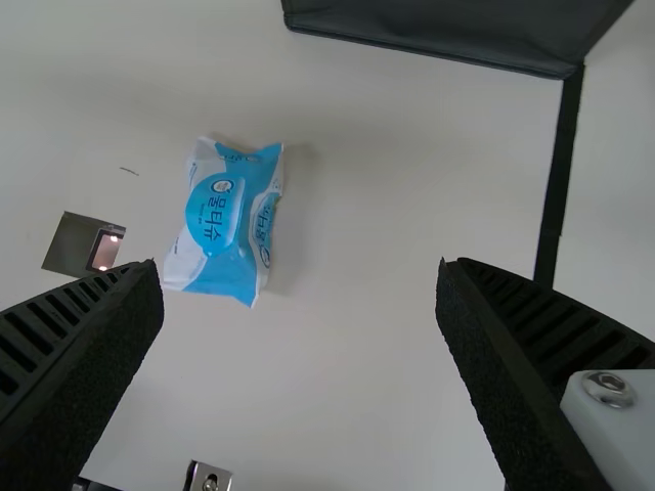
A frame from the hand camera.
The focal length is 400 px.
### what depth is the surface at [111, 69] at
Roughly is fine.
434 millimetres

### How far are the surface at [236, 62] and the surface at [505, 219] from each other? Roughly is fine.
316 millimetres

### Could you estimate how far the surface at [505, 219] is from the camera? Roughly is fine.
371 millimetres

### What's the distance between the surface at [34, 137] and the surface at [420, 145]? Roughly is fine.
403 millimetres

### Kindly provide the distance between the surface at [524, 215] and the surface at [301, 43]. Roughly is fine.
287 millimetres

### Tell me the distance from the viewpoint to the surface at [301, 43]. Roughly is fine.
426 millimetres

### Camera-to-surface at [524, 215] range? Roughly is fine.
371 millimetres

### Find the distance between the surface at [34, 137] and the camera. Roughly is fine.
422 millimetres

